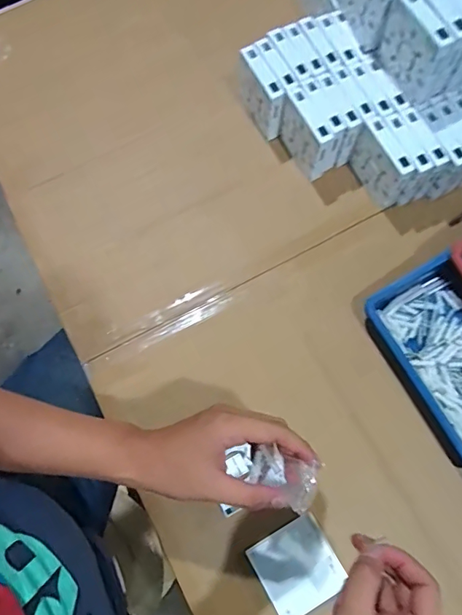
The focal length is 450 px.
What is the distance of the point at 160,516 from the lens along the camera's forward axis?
1.663 ft

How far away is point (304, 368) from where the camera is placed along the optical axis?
613mm

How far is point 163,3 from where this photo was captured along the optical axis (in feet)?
2.62

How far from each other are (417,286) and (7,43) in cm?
73.1

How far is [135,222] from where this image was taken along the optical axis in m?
0.66

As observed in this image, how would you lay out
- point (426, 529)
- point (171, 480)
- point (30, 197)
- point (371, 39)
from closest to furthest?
point (171, 480)
point (426, 529)
point (371, 39)
point (30, 197)

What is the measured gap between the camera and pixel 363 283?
0.60 meters

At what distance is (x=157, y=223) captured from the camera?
65.0cm

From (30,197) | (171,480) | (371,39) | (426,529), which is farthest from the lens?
(30,197)

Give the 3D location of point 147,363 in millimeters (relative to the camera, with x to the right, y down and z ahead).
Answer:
(-107, 73, 581)

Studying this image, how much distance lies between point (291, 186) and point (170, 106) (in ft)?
0.74

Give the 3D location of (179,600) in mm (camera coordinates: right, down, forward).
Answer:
(-127, 724, 1091)

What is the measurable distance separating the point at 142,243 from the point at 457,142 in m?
0.42

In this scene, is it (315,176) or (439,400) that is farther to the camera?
(315,176)

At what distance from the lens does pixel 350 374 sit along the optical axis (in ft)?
1.98

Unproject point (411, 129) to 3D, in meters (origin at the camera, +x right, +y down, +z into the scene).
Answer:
(0.221, -0.218, 0.569)

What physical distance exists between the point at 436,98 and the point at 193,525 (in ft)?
1.95

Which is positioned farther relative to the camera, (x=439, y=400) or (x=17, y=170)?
(x=17, y=170)

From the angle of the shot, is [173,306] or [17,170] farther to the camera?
[17,170]

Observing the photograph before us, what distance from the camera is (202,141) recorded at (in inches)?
26.83

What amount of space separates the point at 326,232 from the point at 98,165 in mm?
343

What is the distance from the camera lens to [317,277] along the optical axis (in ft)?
1.99

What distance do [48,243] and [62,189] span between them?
0.08 meters
